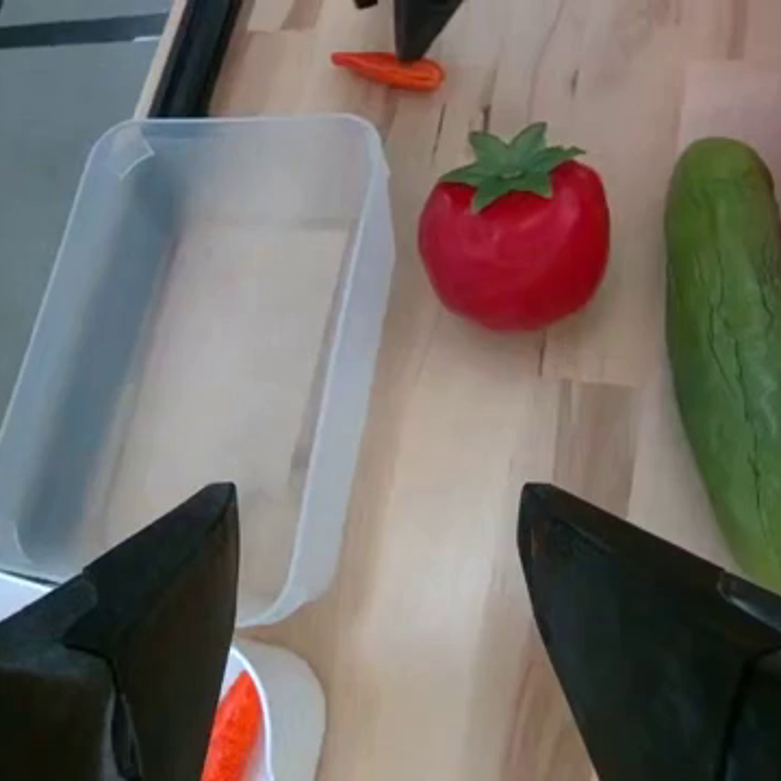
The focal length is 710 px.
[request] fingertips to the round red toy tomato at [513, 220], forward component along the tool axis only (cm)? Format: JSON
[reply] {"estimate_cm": 14.1}
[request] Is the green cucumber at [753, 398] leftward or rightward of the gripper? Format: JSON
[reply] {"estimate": "right"}
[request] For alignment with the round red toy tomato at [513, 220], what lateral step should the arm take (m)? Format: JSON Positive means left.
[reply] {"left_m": -0.055}
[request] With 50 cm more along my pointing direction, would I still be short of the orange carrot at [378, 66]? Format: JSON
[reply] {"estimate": false}
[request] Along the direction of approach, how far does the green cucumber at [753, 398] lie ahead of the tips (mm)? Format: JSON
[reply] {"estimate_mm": 105}
